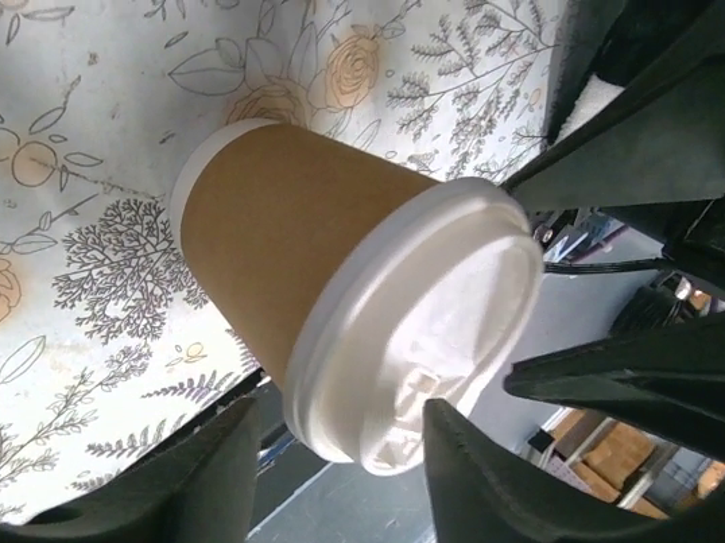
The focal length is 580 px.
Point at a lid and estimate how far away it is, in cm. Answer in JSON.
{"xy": [422, 310], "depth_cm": 13.5}
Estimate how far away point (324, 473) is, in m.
0.390
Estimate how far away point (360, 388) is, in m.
0.138
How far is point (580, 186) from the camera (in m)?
0.198
